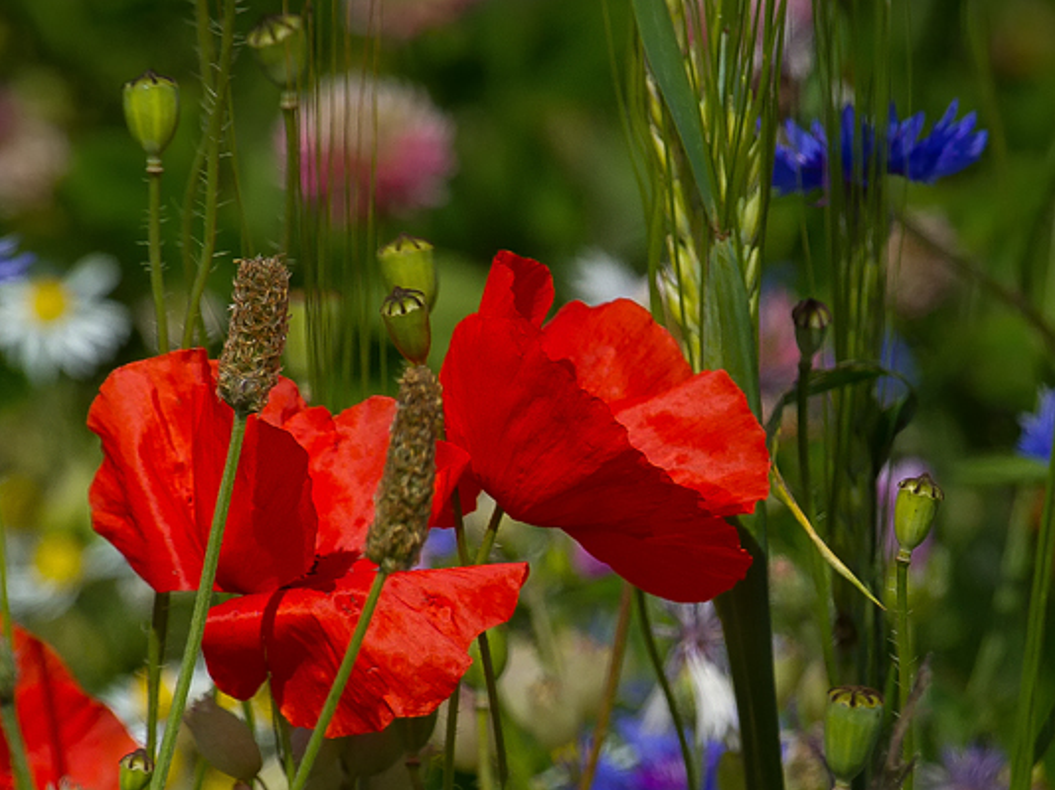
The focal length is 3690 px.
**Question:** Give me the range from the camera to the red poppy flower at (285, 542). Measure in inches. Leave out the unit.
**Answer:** 20.8

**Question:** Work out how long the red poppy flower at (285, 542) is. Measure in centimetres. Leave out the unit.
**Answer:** 6.6

